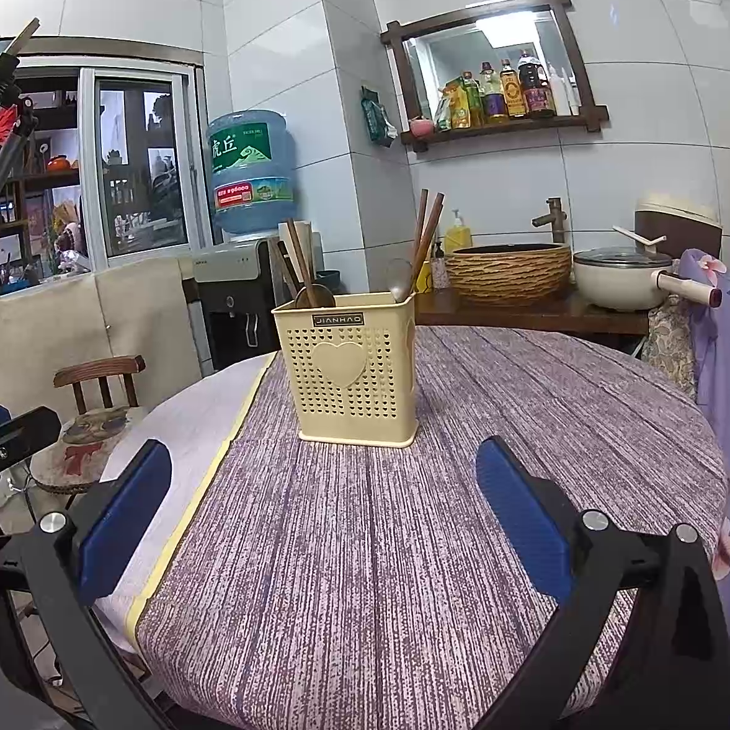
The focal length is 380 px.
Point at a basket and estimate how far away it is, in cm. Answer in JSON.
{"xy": [350, 355], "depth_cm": 37.1}
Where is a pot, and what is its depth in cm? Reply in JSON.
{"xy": [626, 279], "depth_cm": 62.6}
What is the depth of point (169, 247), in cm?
118.3
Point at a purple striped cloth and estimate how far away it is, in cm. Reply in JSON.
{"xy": [337, 590], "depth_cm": 21.2}
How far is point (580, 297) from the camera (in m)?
0.86
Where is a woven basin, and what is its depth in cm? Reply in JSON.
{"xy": [495, 273], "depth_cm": 86.1}
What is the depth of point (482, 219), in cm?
122.2
